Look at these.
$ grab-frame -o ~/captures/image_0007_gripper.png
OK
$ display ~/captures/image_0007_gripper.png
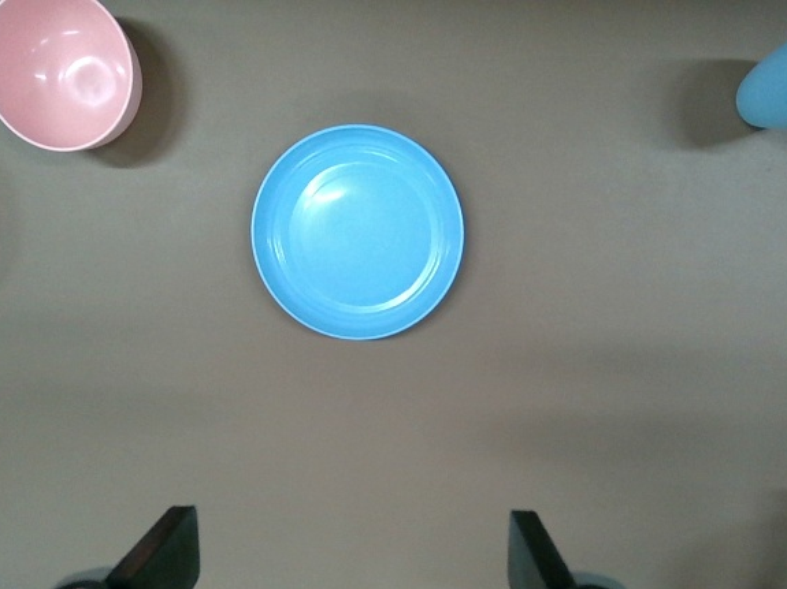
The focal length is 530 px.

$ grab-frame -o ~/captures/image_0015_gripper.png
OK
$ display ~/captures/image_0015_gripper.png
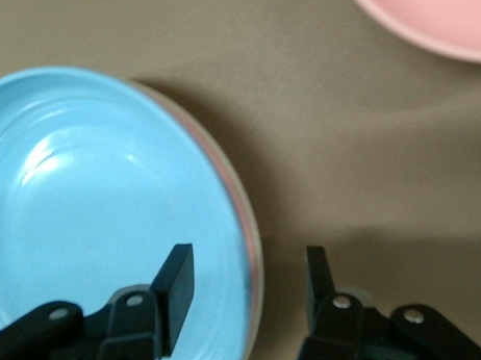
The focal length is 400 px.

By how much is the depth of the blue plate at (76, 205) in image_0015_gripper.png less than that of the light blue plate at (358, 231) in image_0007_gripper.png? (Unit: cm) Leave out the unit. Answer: 29.0
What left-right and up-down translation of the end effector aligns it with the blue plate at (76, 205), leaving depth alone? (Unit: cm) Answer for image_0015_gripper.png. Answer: left: 10.1 and up: 0.6
